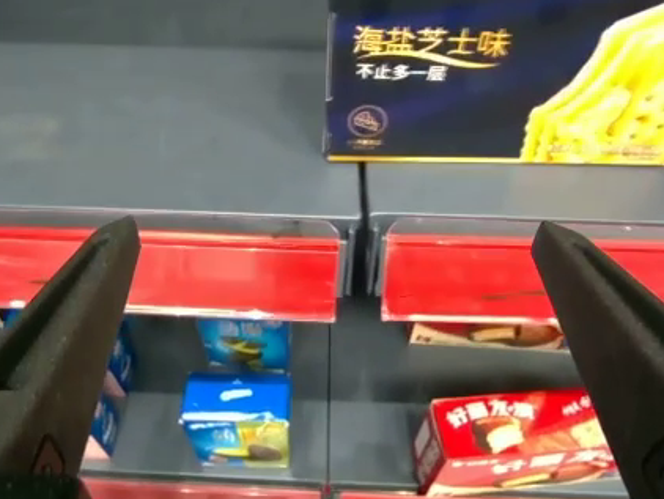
Against the dark blue cracker box at (236, 406), is the red shelf rail at (258, 276) nearer to or farther from the camera? Reply closer or farther.
closer

Does the dark blue cracker box at (236, 406) measure over 0.2 m across? (yes/no)
no

In this photo, would you say the red shelf rail at (258, 276) is down or up from the dark blue cracker box at (236, 406)?
up

